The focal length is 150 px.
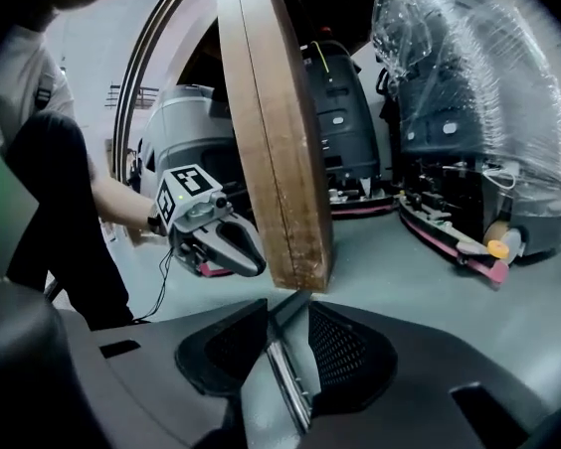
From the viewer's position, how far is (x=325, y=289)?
0.351 m

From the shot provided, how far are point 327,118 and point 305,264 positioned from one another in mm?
751

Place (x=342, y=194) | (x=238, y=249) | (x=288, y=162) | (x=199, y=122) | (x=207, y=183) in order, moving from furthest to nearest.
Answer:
1. (x=342, y=194)
2. (x=199, y=122)
3. (x=288, y=162)
4. (x=207, y=183)
5. (x=238, y=249)

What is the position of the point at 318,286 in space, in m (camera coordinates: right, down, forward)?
(0.095, 0.156, 0.351)

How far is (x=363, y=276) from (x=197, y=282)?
1.897 feet

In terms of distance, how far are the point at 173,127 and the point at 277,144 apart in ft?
1.129

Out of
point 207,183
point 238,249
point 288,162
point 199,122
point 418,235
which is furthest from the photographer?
point 418,235

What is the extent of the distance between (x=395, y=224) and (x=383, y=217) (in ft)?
0.373

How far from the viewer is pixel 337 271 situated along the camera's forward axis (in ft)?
1.395

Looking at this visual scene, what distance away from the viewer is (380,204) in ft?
2.348

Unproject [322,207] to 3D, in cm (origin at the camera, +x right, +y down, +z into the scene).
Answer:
(9.3, -3.9, 32.2)

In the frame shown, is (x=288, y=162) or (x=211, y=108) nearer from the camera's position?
(x=288, y=162)

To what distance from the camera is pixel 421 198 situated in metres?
0.469

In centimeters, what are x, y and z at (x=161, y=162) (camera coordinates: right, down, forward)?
(-35.6, -18.6, 36.8)

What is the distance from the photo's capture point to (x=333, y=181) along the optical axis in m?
0.796

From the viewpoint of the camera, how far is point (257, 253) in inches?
8.25

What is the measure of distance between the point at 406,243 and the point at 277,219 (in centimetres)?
50.5

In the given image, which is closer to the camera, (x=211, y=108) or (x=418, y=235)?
(x=211, y=108)

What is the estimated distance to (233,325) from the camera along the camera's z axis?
67 mm

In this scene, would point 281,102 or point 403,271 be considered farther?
point 403,271

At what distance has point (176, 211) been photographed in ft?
0.561

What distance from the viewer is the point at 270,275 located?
48.1 cm

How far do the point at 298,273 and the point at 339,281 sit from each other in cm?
12.6
